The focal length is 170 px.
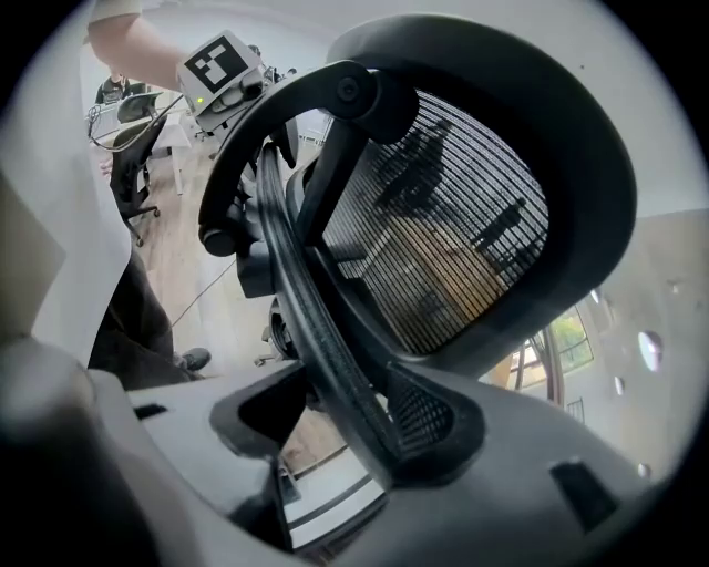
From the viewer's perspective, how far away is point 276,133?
0.192m
